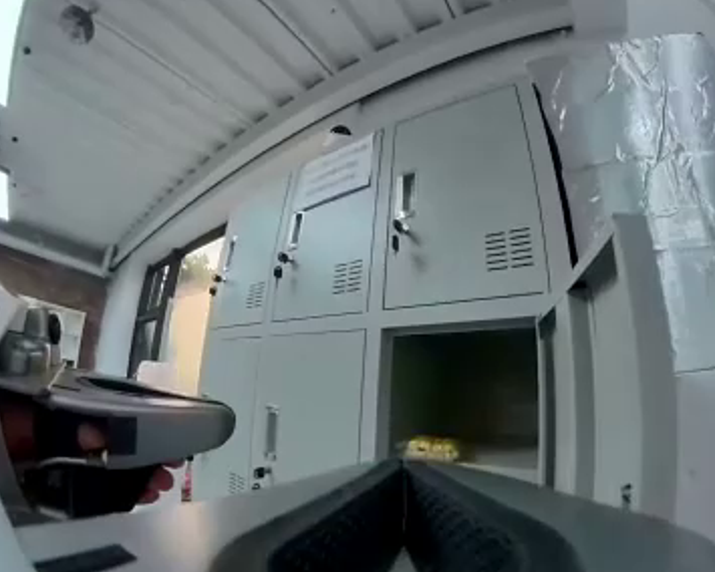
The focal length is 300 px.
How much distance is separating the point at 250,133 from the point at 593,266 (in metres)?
2.187

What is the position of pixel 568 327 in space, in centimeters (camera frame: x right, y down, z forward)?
(17.3, 3.3, 21.1)

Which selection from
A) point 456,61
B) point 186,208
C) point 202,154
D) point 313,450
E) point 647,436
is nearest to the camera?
point 647,436

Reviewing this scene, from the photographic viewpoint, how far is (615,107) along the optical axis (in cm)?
38.9

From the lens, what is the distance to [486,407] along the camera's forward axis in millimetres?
680

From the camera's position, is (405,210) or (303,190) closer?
(405,210)

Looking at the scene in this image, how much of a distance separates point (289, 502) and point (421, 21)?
1.811 metres

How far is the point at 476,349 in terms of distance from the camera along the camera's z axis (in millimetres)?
742

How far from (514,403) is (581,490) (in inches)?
21.24

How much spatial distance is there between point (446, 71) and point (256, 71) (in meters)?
1.038

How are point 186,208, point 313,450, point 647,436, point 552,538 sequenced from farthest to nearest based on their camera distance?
point 186,208
point 313,450
point 647,436
point 552,538

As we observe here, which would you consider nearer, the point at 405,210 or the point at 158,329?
the point at 405,210

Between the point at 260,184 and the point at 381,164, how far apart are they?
166.3 cm

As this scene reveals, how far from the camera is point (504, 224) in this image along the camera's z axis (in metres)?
0.408

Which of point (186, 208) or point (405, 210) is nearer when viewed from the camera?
point (405, 210)

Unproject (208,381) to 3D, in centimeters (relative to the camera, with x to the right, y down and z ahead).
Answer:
(-39.1, 24.1, 75.1)

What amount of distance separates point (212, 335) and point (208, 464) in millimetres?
329

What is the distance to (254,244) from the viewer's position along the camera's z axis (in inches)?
31.33

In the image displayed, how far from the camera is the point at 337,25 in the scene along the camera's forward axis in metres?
1.280

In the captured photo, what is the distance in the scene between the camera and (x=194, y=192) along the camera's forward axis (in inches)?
91.67

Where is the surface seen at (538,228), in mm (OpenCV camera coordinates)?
(249, -84, 374)

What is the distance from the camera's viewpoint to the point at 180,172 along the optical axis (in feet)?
7.825

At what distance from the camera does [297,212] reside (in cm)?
72.2
